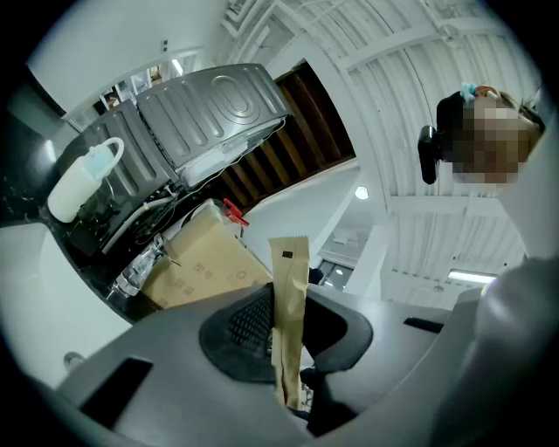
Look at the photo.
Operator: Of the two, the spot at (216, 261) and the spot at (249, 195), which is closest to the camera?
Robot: The spot at (216, 261)
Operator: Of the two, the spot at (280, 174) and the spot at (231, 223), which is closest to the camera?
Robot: The spot at (231, 223)
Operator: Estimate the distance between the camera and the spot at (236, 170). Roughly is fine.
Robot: 2.0 m
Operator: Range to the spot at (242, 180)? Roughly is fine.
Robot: 2.0 m
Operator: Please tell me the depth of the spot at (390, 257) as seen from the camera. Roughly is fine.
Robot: 2.2 m
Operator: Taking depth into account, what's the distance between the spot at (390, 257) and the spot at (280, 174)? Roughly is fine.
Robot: 2.8 m
